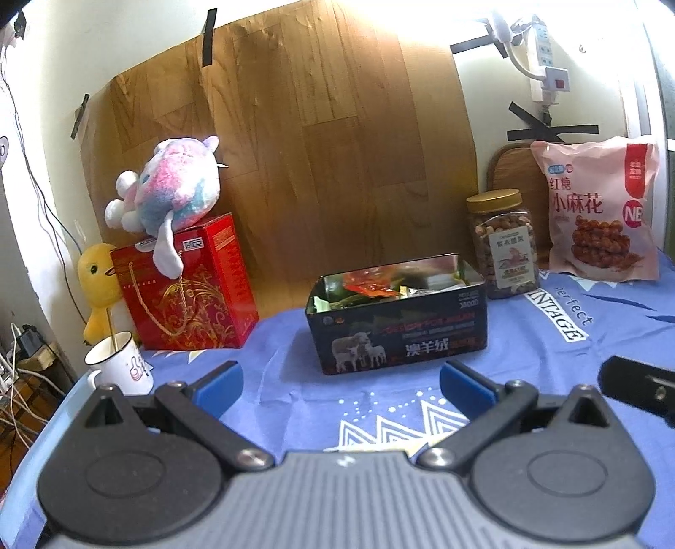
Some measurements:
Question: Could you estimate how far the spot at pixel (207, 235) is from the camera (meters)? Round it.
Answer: 0.40 m

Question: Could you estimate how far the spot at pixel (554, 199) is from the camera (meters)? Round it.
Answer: 0.42 m

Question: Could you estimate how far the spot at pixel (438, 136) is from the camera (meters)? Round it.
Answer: 0.43 m

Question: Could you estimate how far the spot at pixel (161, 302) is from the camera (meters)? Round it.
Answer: 0.44 m

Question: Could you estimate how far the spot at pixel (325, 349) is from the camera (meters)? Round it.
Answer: 0.35 m

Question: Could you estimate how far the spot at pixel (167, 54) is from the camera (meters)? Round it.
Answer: 0.37 m

